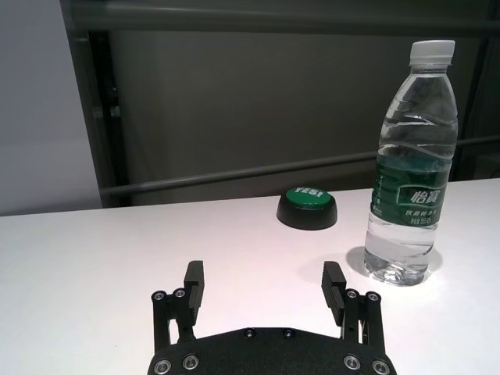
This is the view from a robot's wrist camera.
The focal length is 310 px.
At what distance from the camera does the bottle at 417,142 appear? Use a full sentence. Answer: In this image, the depth of the bottle at 417,142 is roughly 25.6 cm.
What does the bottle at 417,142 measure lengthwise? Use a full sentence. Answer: Tip to tip, the bottle at 417,142 measures about 22.1 cm.
